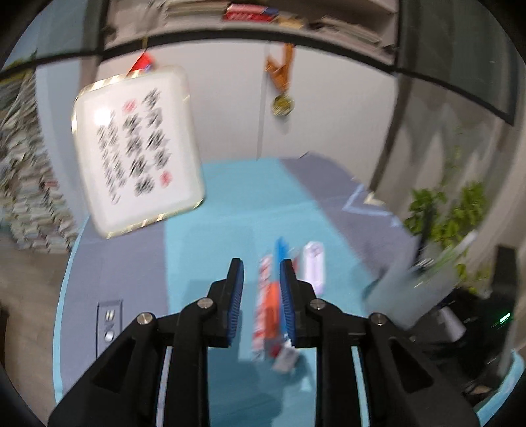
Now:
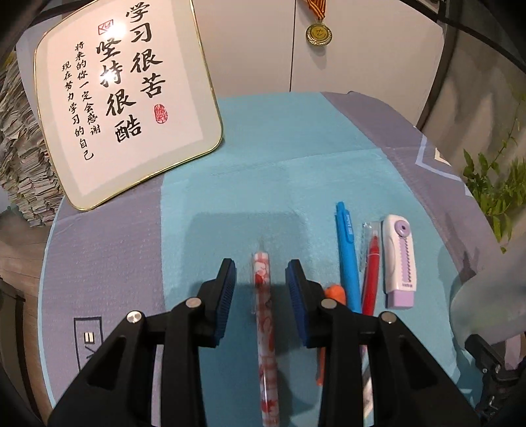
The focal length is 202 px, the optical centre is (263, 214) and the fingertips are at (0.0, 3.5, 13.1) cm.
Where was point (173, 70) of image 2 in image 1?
[176, 147]
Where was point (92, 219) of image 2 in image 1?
[111, 245]
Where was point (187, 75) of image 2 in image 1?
[184, 152]
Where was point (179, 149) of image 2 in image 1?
[176, 203]
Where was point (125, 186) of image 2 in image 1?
[138, 225]
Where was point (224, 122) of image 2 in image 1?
[207, 186]
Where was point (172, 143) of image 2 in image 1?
[172, 199]
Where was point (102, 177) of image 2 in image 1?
[122, 217]
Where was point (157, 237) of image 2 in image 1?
[161, 259]
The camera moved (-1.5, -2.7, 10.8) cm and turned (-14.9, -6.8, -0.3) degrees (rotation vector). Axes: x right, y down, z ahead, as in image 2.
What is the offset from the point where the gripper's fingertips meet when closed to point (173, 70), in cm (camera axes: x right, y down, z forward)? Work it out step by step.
Same point in image 1: (176, 147)
Lens distortion: too large to triangulate
Depth: about 14.3 cm
Right of the camera: about -8.7 cm
Down from the camera: about -13.9 cm
From the fingertips = (right, down, depth) - fingertips = (-8.7, -13.9, 14.3) - (0.0, 3.5, 13.1) = (-8.7, -17.4, 1.2) cm
Between the fingers? no
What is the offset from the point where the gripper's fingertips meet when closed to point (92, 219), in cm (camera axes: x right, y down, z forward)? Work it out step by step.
Same point in image 1: (111, 245)
Lens distortion: too large to triangulate
Depth: about 15.1 cm
Right of the camera: about -17.5 cm
Down from the camera: about 0.5 cm
From the fingertips = (right, down, depth) - fingertips = (-17.5, 0.5, 15.1) - (0.0, 3.5, 13.1) = (-17.5, -3.0, 2.0) cm
Between the fingers? no
